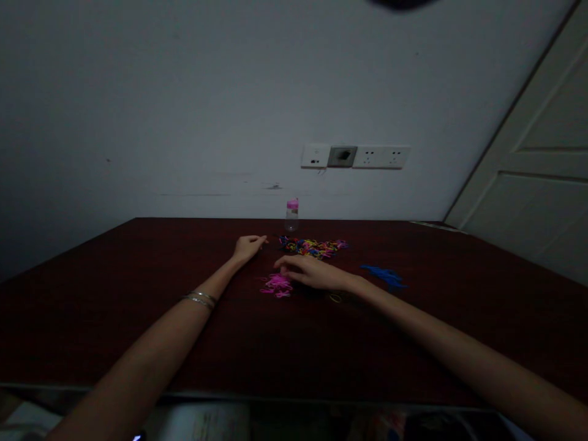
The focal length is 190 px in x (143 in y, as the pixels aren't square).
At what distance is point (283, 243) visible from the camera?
553 mm

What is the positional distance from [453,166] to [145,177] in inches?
41.40

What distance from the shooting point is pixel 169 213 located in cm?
64.7

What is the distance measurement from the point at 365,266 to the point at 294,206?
11.38 inches

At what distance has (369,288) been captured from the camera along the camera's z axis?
30.6 cm

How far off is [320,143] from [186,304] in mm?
648

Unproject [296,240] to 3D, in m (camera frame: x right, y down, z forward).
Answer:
(0.003, 0.079, 0.567)

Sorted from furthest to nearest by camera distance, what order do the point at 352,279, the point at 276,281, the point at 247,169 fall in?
the point at 247,169, the point at 276,281, the point at 352,279

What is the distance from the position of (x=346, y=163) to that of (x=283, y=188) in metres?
0.23

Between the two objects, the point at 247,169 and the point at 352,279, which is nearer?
the point at 352,279

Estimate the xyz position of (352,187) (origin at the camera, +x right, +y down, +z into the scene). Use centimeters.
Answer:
(20.3, -15.6, 71.2)

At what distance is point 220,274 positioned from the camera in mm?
346

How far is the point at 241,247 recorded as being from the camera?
43.6cm

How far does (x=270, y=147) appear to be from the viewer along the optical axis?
2.013 ft

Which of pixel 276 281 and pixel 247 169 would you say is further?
pixel 247 169

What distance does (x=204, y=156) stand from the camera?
60.3 centimetres

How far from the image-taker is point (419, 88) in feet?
1.94

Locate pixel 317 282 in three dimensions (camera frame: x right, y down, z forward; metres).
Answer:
(0.036, 0.135, 0.324)

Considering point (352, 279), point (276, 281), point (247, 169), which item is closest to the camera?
point (352, 279)

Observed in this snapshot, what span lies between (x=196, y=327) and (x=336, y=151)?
67.3 cm

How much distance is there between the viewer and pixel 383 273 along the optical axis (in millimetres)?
446

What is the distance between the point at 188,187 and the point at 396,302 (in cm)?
69.1
